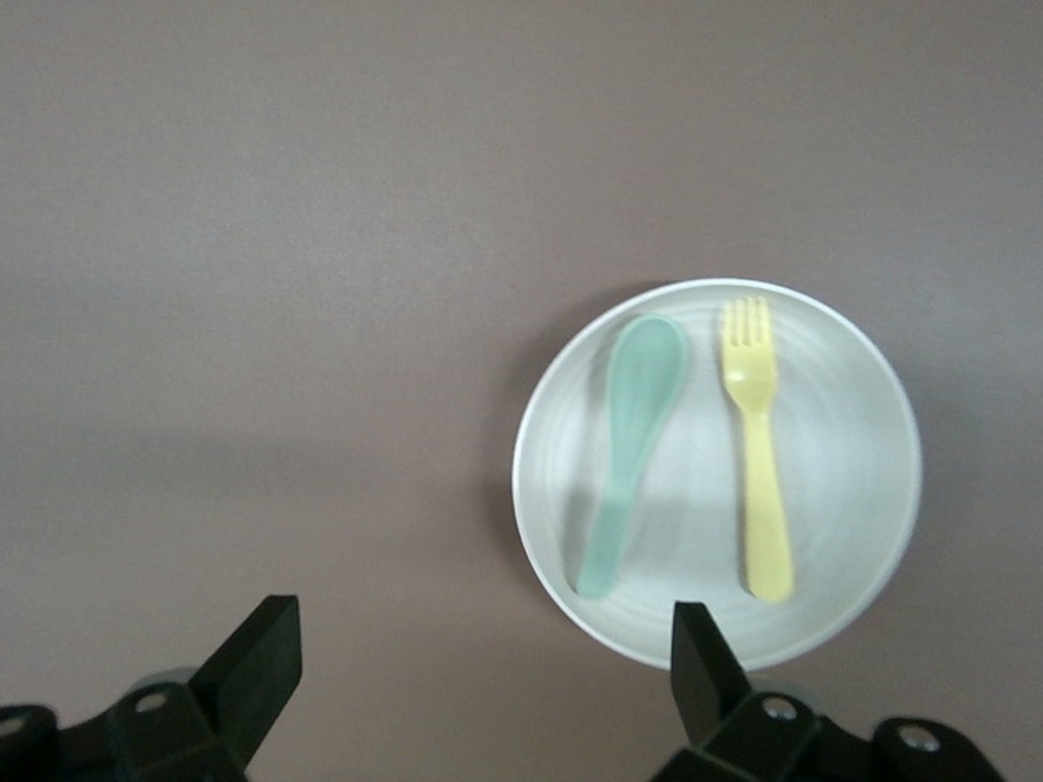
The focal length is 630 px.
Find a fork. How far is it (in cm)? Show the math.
Position in the image: (747, 342)
Edges: (742, 298), (773, 601)
Size in the image = √((773 − 742)² + (601 − 298)²) = 305 px
True size ≈ 16.1 cm
Depth = focal length × true size ÷ size in the image = 630 × 16.1 ÷ 305 = 33.3 cm
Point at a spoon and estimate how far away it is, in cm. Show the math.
Position in the image: (649, 351)
Edges: (583, 557), (664, 316)
Size in the image = √((664 − 583)² + (557 − 316)²) = 254 px
True size ≈ 13.2 cm
Depth = focal length × true size ÷ size in the image = 630 × 13.2 ÷ 254 = 32.7 cm
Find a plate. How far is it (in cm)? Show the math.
Position in the image: (841, 416)
Edges: (514, 469), (919, 477)
Size in the image = √((919 − 514)² + (477 − 469)²) = 405 px
True size ≈ 20.3 cm
Depth = focal length × true size ÷ size in the image = 630 × 20.3 ÷ 405 = 31.6 cm
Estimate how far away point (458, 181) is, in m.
0.317
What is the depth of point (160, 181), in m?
0.318
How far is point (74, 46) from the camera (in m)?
0.309
